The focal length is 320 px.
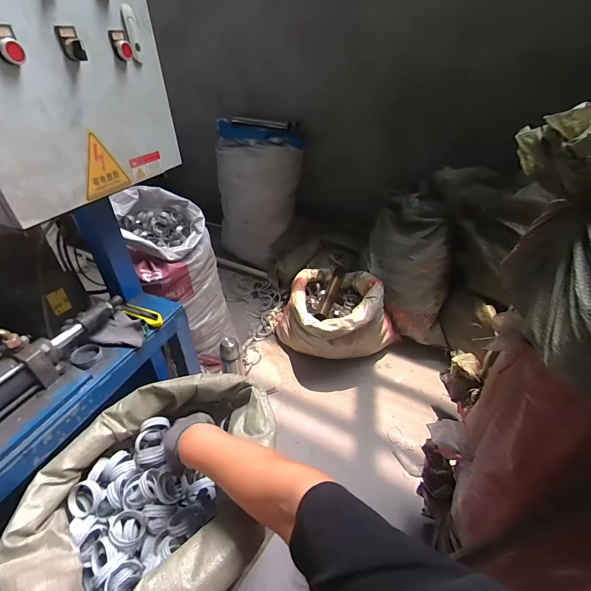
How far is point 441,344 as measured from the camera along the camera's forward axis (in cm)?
141.4

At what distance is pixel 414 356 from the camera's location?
147.9cm

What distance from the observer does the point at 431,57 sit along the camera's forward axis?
1.402 metres

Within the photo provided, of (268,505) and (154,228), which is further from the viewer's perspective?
(154,228)

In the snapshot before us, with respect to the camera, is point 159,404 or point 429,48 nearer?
point 159,404

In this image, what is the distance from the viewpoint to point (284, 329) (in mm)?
1433

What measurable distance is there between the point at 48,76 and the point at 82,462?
67.4cm

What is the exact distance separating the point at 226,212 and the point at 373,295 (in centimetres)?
106.5

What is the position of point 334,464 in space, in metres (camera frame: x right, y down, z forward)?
(0.130, 0.567, 1.090)

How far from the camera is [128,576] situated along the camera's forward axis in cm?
55.5

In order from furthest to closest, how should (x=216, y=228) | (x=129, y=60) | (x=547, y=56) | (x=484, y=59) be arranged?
1. (x=216, y=228)
2. (x=484, y=59)
3. (x=547, y=56)
4. (x=129, y=60)

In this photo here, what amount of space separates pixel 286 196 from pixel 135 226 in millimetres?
781

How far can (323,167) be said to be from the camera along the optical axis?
6.384ft

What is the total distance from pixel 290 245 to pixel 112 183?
4.028 ft

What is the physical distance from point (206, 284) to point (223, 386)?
619mm

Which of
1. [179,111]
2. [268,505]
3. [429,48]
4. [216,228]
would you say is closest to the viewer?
[268,505]

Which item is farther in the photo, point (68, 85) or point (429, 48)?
point (429, 48)

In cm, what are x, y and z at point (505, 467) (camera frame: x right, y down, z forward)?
(31.4, 25.8, 48.5)

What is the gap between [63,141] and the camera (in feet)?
1.839

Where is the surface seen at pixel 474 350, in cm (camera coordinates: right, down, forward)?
(76.6, 23.3, 138.3)

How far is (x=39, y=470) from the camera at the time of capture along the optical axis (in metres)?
0.591

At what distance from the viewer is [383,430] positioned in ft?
3.863

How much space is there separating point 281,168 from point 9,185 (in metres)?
1.279
